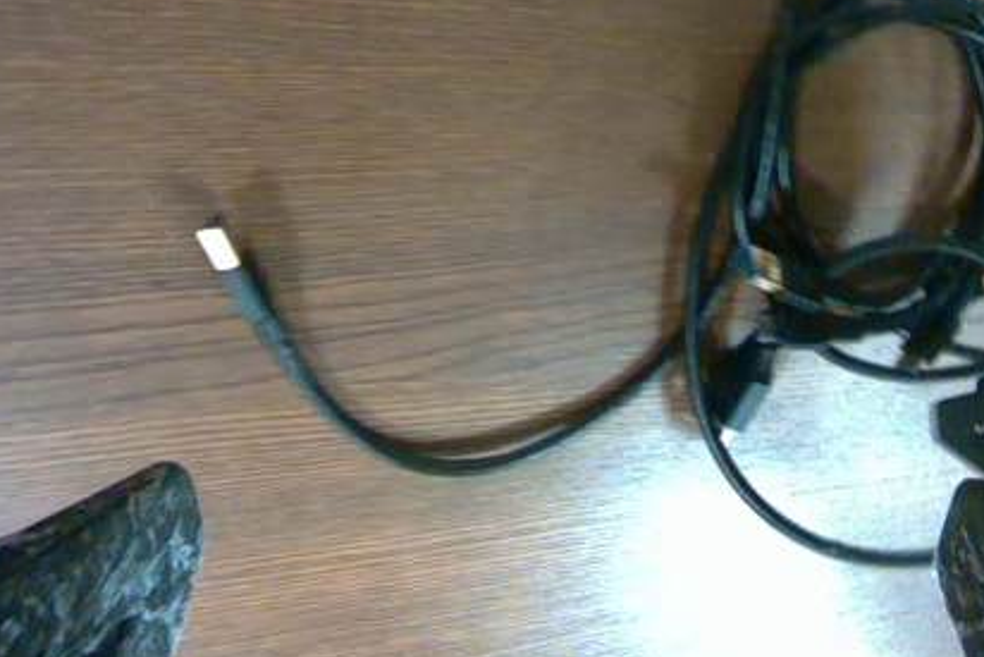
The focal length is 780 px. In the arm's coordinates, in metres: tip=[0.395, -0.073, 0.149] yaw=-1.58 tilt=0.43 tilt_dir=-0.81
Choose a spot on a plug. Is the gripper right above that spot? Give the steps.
Plug: pixel (741, 369)
Going straight down, the gripper lands at: (425, 264)
Error right in the image: about 0.111 m
Error up in the image: about -0.043 m
Image right, in the arm's axes = (cos(yaw), sin(yaw)) = (cos(-1.58), sin(-1.58)) = (-0.009, -1.000)
Image up, in the arm's axes = (-sin(yaw), cos(yaw)) = (1.000, -0.009)
Move = error right * image right + error up * image up = 0.111 * (-0.009, -1.000) + (-0.043) * (1.000, -0.009) = (-0.044, -0.111) m
Goal = tip + move = (0.395, -0.073) + (-0.044, -0.111) = (0.351, -0.184) m
Distance to move = sqrt((-0.044)^2 + (-0.111)^2) = 0.119 m
Lined up (within 0.02 m)? 0.119 >= 0.02, so no
